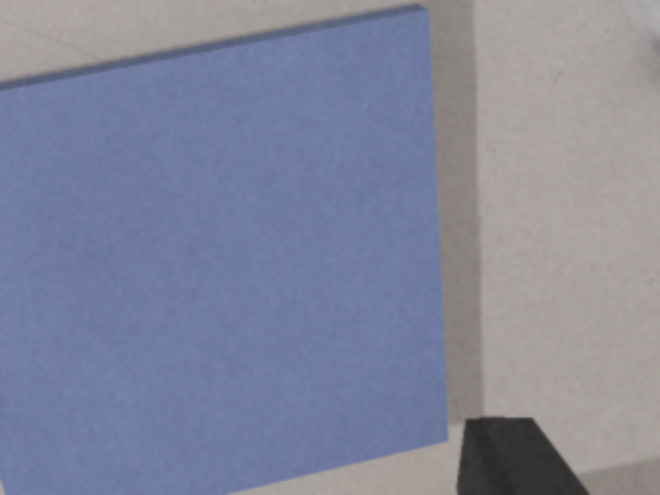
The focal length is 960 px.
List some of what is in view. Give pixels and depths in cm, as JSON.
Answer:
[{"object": "tile", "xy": [189, 265], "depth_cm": 19.9}]

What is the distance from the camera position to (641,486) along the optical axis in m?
0.27

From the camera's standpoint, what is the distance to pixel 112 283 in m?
0.20

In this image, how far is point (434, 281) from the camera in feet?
0.71

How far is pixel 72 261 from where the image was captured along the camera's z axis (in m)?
0.19

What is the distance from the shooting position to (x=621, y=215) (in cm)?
23.0

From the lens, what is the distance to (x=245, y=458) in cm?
22.3

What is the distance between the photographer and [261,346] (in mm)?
212

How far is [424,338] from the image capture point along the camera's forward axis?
0.730 feet
